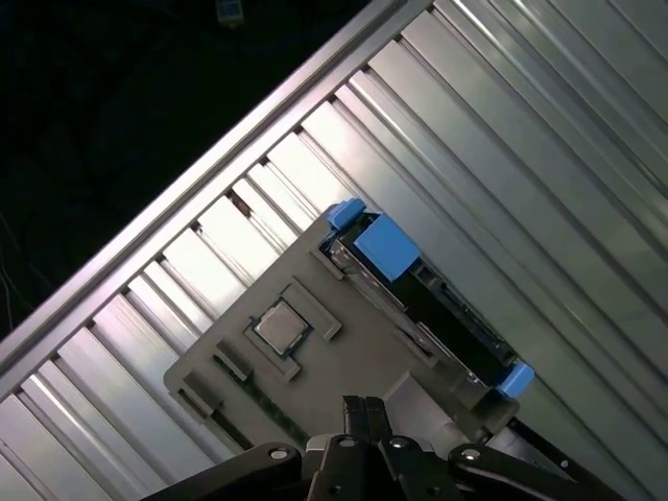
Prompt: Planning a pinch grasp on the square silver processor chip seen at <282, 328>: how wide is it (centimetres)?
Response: 3.3 centimetres

